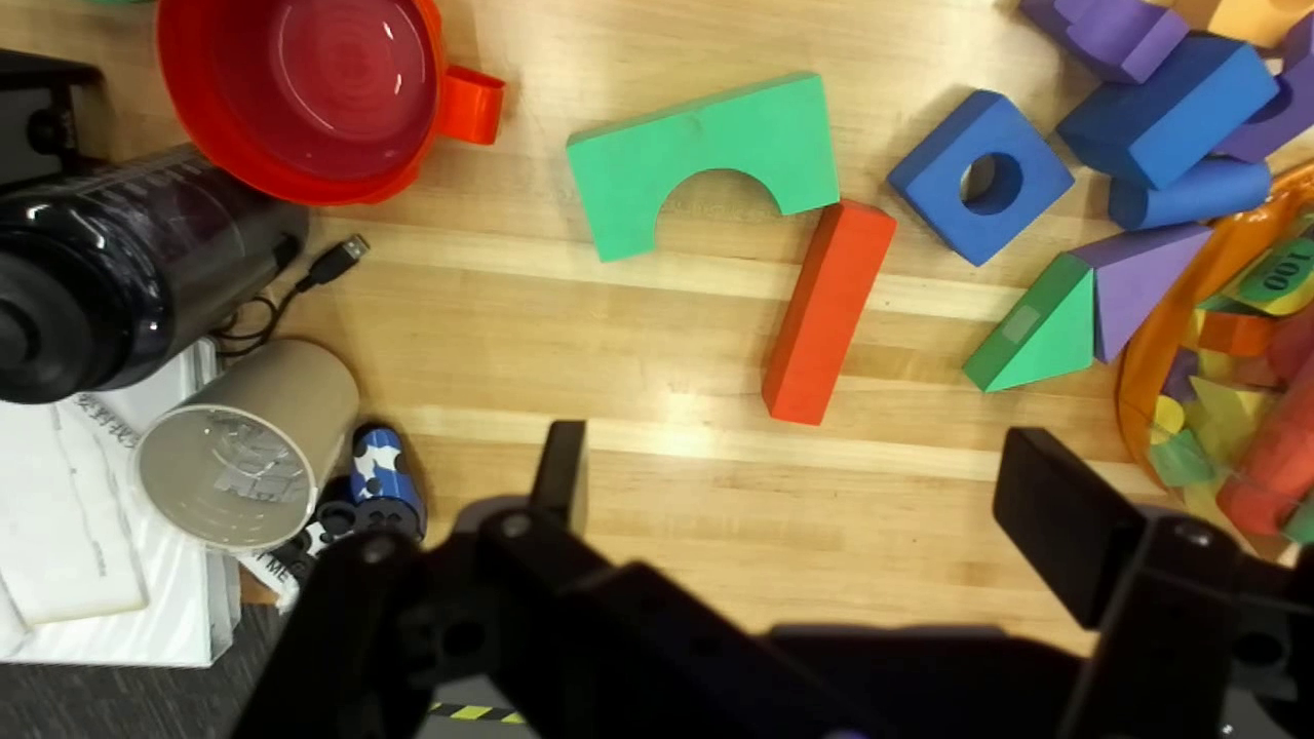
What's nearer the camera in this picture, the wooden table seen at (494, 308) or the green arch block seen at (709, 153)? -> the green arch block
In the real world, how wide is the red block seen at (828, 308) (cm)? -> 4.7 cm
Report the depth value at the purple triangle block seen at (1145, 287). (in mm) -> 489 mm
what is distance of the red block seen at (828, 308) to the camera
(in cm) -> 48.0 cm
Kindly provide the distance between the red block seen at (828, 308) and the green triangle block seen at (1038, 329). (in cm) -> 14.4 cm
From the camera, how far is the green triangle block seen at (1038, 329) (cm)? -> 49.7 cm
